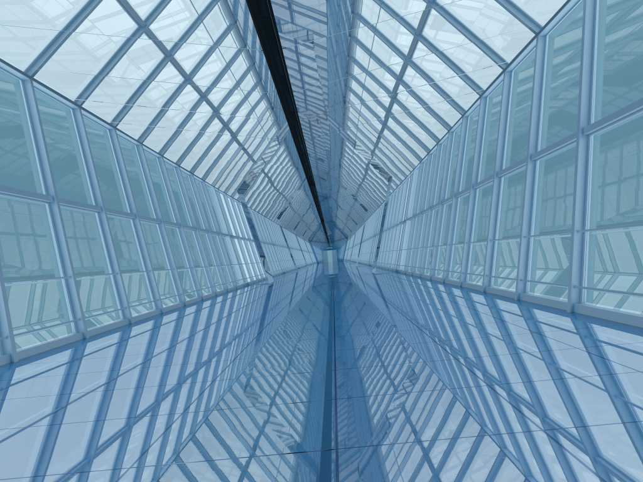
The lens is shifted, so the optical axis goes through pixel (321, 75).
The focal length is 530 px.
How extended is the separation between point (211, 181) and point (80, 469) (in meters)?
20.8

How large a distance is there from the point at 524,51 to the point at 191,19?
278 inches

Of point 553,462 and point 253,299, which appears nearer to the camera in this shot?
point 553,462

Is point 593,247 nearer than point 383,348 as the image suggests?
No

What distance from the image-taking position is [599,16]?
133 feet

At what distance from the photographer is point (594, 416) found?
2731 mm

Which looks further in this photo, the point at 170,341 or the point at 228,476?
the point at 170,341

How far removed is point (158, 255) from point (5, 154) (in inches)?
648

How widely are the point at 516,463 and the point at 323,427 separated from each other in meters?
1.12

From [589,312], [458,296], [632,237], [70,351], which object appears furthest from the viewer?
[632,237]

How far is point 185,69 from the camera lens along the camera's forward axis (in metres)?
8.24

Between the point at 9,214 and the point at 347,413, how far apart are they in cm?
3708

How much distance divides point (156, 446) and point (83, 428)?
2.61 feet

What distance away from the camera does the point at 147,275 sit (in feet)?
40.7

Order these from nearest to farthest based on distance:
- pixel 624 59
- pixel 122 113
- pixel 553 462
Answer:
pixel 553 462 < pixel 122 113 < pixel 624 59

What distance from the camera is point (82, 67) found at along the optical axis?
8.78 metres

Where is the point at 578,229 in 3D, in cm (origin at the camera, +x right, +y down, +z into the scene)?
(331, 198, 685)

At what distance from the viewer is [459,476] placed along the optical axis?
216 centimetres

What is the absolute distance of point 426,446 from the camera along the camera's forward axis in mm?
2519

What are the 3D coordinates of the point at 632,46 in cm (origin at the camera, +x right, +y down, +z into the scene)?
(2327, -214, 3977)

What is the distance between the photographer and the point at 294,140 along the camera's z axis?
43.5 feet

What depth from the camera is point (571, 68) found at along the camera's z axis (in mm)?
36686

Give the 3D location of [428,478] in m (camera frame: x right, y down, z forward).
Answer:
(0.44, 1.64, 2.17)
